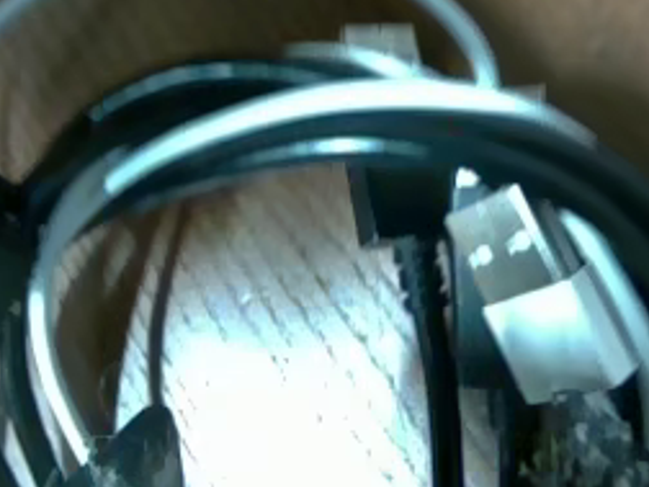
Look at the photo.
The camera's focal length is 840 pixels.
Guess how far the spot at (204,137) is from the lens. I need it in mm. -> Around 108mm.
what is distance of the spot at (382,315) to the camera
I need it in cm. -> Around 13.0cm.
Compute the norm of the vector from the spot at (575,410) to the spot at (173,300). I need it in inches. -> Around 2.7in.
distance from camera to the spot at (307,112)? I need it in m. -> Around 0.104m.
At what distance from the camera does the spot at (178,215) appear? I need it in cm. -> Around 14.2cm.
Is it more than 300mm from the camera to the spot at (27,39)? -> No.
